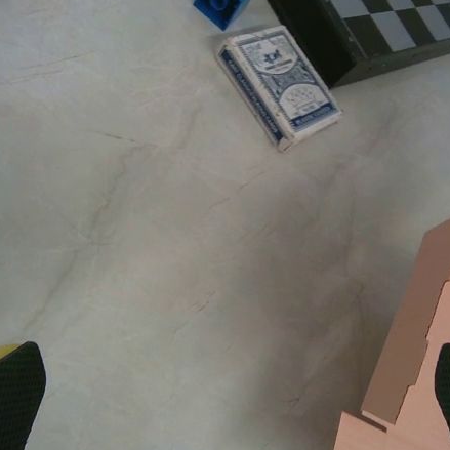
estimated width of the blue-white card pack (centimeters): 8.9
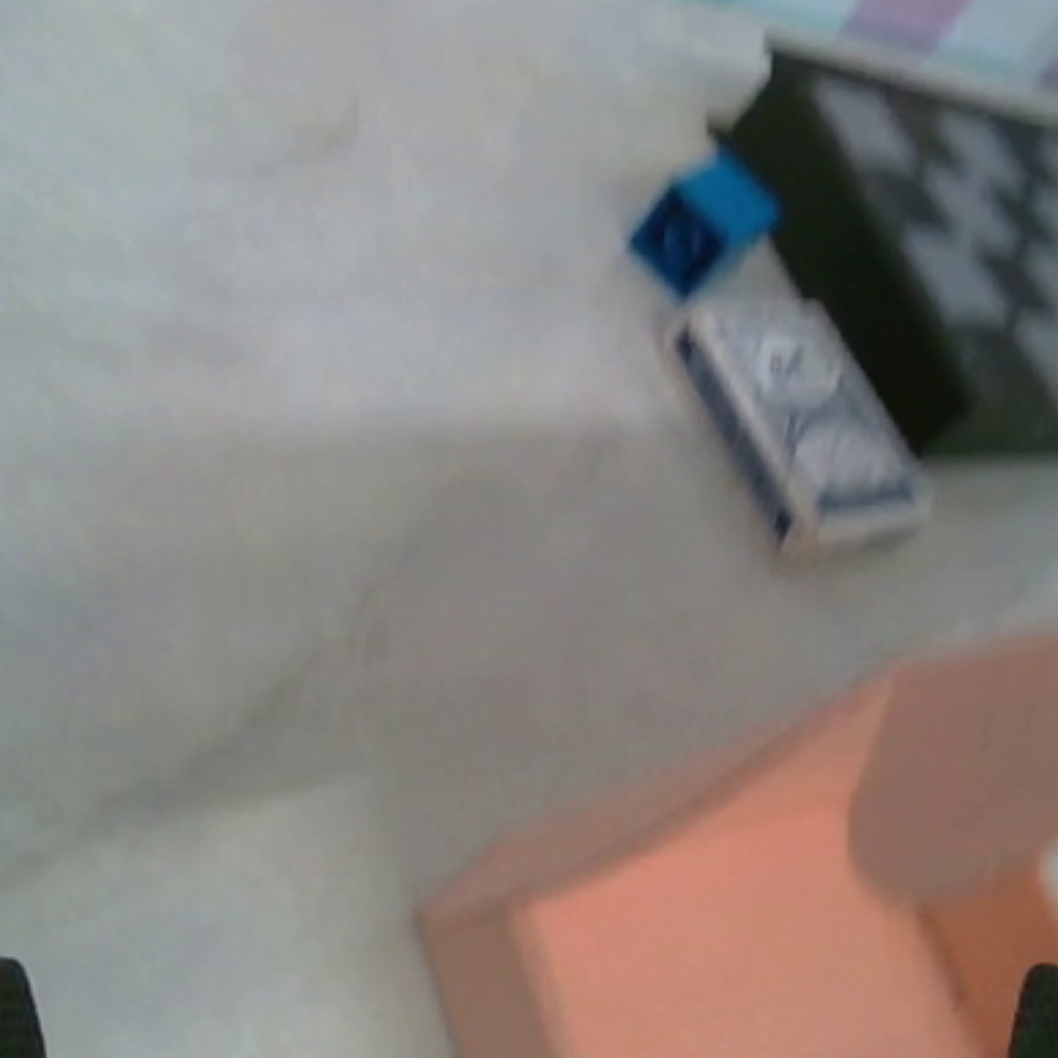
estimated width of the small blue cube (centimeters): 3.4
